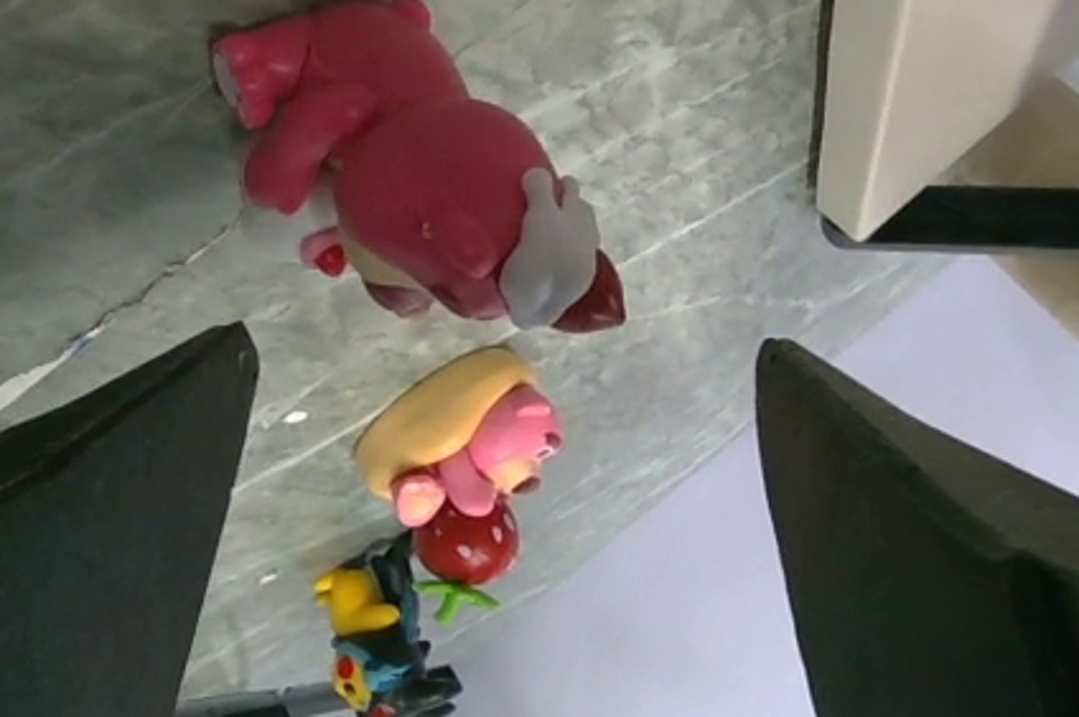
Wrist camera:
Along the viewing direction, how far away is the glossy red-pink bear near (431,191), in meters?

0.137 meters

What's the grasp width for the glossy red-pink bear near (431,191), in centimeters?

5.9 centimeters

